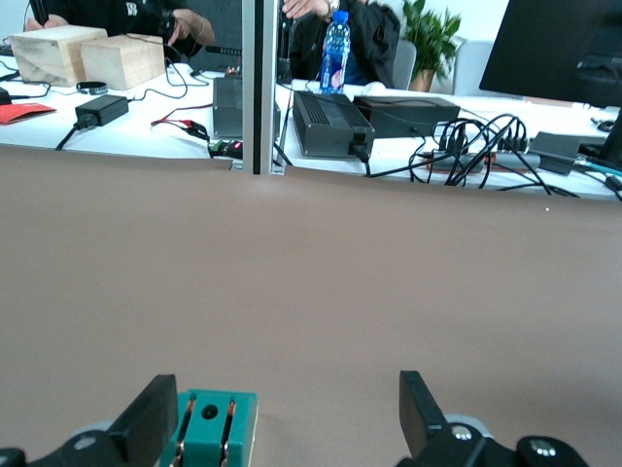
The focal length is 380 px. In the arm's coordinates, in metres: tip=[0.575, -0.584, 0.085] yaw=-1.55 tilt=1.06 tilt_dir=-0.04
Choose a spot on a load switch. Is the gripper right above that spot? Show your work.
Load switch: at (210, 430)
Going straight down, the gripper lands: below the image
Offset right in the image ~ -0.038 m
Offset up in the image ~ 0.001 m
Image right, in the arm's axes = (cos(yaw), sin(yaw)) = (cos(-1.55), sin(-1.55)) = (0.021, -1.000)
Image up, in the arm's axes = (-sin(yaw), cos(yaw)) = (1.000, 0.021)
Move = offset right * image right + offset up * image up = -0.038 * (0.021, -1.000) + 0.001 * (1.000, 0.021) = (0.000, 0.038) m
New position = tip + move = (0.575, -0.584) + (0.000, 0.038) = (0.575, -0.546) m
Distance to move = sqrt(0.000**2 + 0.038**2) = 0.038 m
Lined up (within 0.02 m)? 0.038 >= 0.02, so no
